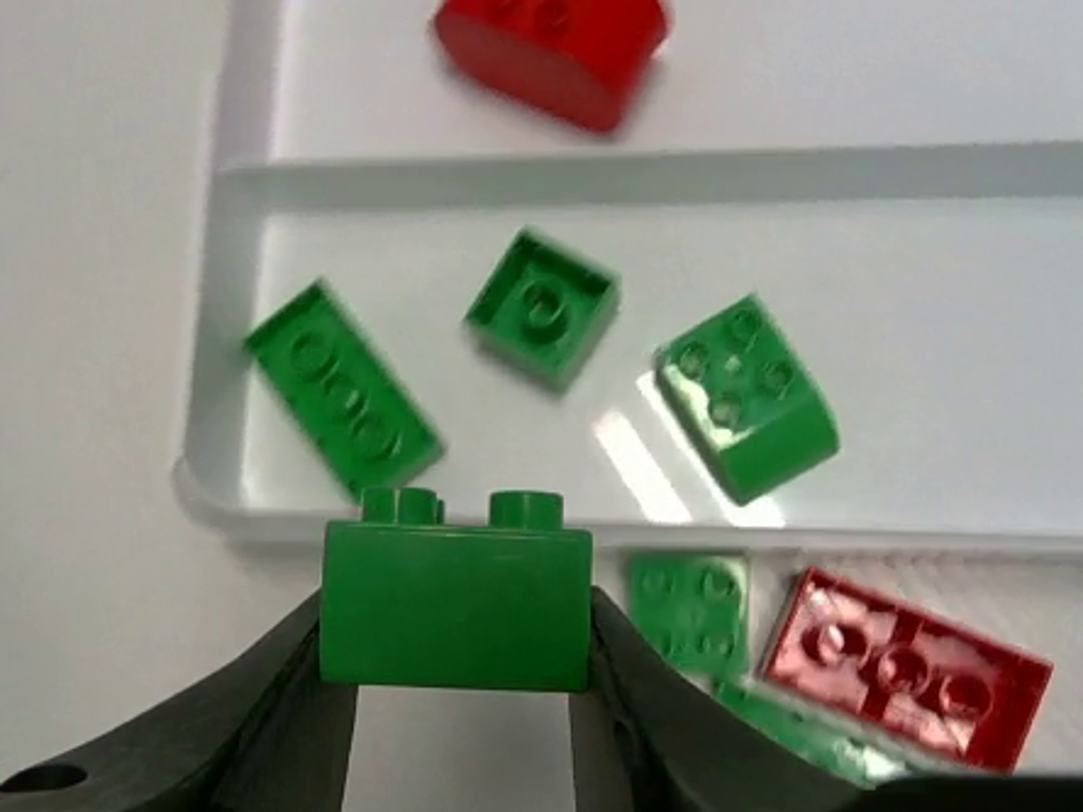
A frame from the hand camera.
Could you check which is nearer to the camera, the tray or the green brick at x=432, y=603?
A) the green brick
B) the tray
A)
